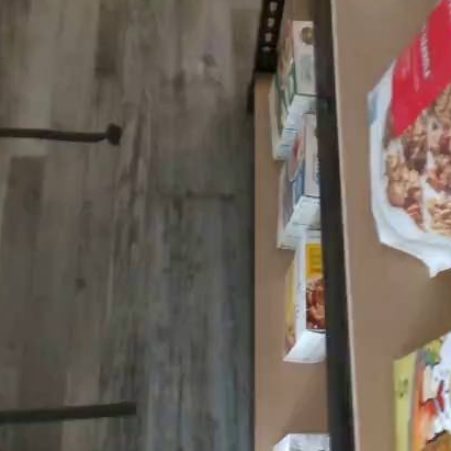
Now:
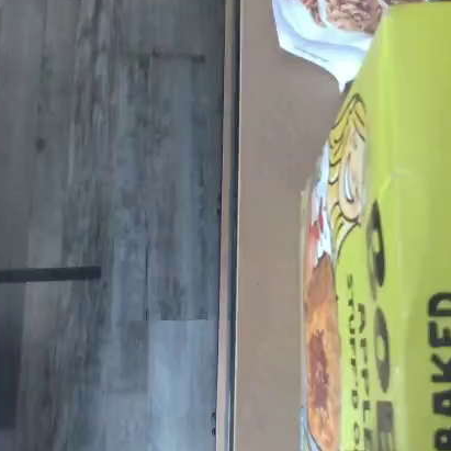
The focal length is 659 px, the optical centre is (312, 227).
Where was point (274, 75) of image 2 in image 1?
[376, 264]
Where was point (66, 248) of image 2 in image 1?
[103, 385]
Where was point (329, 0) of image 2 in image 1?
[434, 215]
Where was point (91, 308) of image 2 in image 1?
[127, 446]
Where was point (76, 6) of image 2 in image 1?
[116, 153]
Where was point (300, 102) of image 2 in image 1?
[398, 287]
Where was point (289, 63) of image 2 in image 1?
[386, 253]
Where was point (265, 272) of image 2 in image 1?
[382, 443]
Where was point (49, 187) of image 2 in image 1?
[88, 324]
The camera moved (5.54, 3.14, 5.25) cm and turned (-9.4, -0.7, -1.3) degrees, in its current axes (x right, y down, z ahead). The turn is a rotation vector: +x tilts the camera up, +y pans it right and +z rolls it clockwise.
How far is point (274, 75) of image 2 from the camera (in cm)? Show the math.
Match in image 1: (376, 264)
Lens distortion: small
Corrected for the turn = (376, 264) rotated by (9.4, 0.7, 1.3) degrees = (385, 157)
Parallax in x = 385 − 274 = 111 px
Pixels from centre = 385 − 312 = 73 px
Depth = (focal length × move right − pixels from centre × move ahead) ÷ parallax = (659 × 5.54 − 73 × 5.25) ÷ 111 = (3650.86 − 383.25) ÷ 111 = 3267.61 ÷ 111 = 29.4 cm
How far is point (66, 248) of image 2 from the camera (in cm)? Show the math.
Match in image 1: (103, 385)
Lens distortion: small
Corrected for the turn = (103, 385) rotated by (9.4, 0.7, 1.3) degrees = (115, 269)
Parallax in x = 115 − 66 = 49 px
Pixels from centre = 115 − 312 = -197 px
Depth = (focal length × move right − pixels from centre × move ahead) ÷ parallax = (659 × 5.54 − (-197) × 5.25) ÷ 49 = (3650.86 − (-1034.25)) ÷ 49 = 4685.11 ÷ 49 = 95.6 cm
